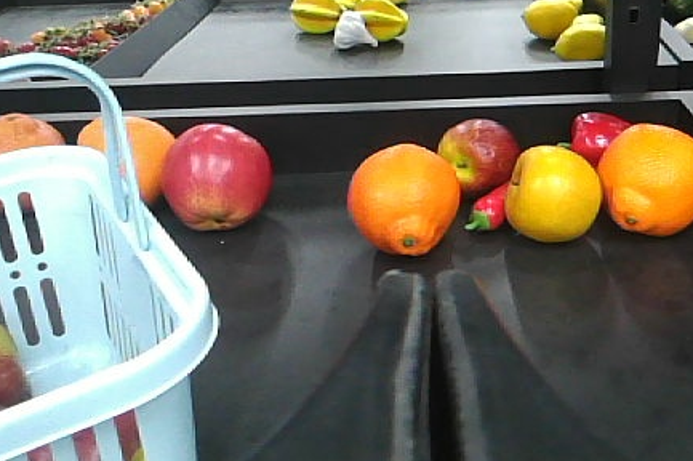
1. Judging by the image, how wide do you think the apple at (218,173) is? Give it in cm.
Something like 9.5 centimeters.
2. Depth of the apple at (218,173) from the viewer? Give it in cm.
I'd say 69.8 centimeters.
